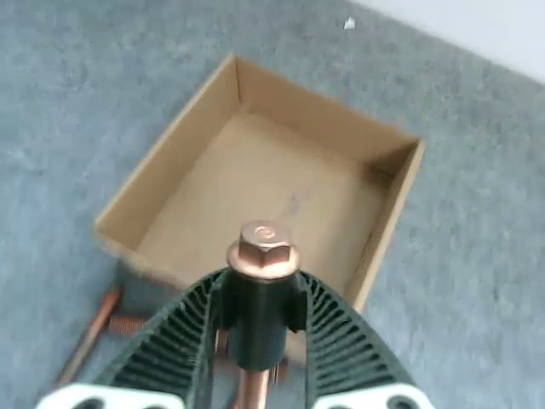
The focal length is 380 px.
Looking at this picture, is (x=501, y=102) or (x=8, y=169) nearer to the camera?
(x=8, y=169)

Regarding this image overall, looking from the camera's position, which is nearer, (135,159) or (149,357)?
(149,357)

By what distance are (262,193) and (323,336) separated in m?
0.202

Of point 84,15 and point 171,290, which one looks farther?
point 84,15

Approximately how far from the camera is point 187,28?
36.2cm

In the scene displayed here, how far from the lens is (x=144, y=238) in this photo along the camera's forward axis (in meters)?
0.266

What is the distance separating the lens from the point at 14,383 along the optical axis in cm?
22.8

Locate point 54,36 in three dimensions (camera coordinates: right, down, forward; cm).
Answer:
(-20.6, -15.2, 34.7)

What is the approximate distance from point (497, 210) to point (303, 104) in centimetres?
17.2

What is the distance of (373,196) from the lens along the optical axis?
0.971ft

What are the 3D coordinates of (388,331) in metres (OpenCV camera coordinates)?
(0.070, 0.084, 0.255)

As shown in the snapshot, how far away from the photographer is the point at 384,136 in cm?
27.7

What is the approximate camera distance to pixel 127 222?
24.0 centimetres

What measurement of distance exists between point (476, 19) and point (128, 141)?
1.062 feet

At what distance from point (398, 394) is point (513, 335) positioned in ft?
0.764

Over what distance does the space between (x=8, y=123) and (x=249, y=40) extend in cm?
21.4

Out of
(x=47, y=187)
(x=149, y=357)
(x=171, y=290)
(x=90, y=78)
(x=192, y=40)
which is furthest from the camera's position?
(x=192, y=40)

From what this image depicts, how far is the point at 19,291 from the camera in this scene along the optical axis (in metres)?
0.250

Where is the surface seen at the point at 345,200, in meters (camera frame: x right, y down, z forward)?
(0.048, -0.003, 0.293)

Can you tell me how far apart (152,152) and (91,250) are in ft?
0.286

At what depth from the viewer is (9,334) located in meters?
0.239

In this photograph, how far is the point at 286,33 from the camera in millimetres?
368

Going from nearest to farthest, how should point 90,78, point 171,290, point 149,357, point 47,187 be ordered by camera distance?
point 149,357 < point 171,290 < point 47,187 < point 90,78
